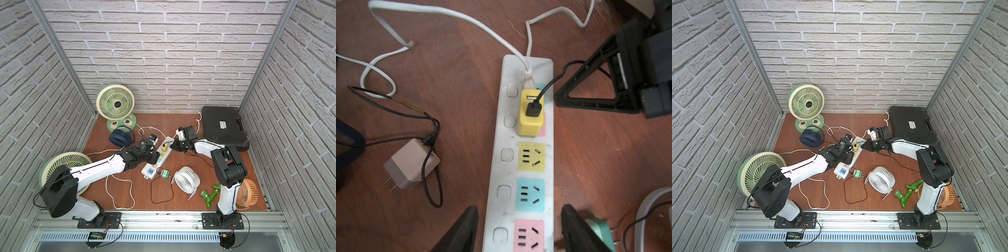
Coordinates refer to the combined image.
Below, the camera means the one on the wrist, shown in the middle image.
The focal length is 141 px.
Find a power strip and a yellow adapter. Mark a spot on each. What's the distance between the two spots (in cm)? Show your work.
Power strip: pixel (507, 172), depth ~ 17.1 cm
Yellow adapter: pixel (530, 118), depth ~ 15.6 cm
Difference across the image ~ 6.7 cm
Depth difference = 17.1 - 15.6 = 1.5 cm
Straight-line distance = sqrt(difference across the image**2 + depth difference**2) = sqrt(6.7**2 + 1.5**2) = 6.9 cm
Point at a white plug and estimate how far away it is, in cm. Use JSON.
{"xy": [528, 78], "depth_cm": 17.4}
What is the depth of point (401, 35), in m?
0.246
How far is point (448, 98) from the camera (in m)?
0.223
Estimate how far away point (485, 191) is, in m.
0.192
